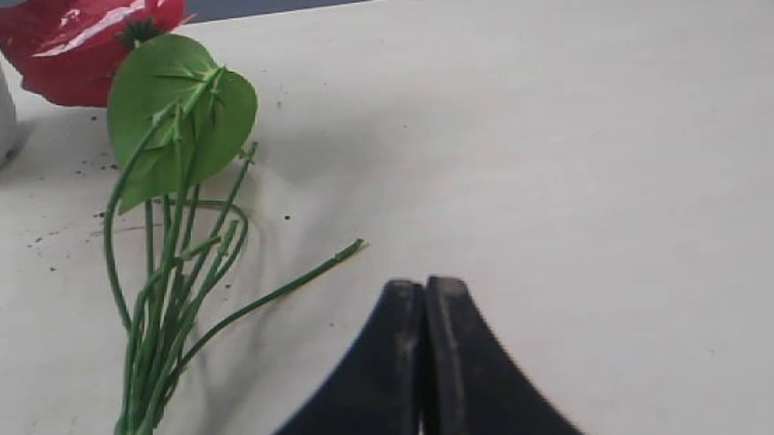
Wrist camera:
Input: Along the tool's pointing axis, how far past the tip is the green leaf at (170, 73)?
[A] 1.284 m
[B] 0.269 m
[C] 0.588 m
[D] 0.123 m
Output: B
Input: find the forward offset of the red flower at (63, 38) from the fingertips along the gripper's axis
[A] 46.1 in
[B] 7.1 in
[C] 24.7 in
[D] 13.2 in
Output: D
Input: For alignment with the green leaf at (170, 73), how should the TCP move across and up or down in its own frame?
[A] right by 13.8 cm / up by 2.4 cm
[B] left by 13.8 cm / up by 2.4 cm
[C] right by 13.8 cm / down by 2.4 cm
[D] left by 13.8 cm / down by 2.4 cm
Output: D
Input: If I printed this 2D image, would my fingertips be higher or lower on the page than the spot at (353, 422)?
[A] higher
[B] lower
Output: A
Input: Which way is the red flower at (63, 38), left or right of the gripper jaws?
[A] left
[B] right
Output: A
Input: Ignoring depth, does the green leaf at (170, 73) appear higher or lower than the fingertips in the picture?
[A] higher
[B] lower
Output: A
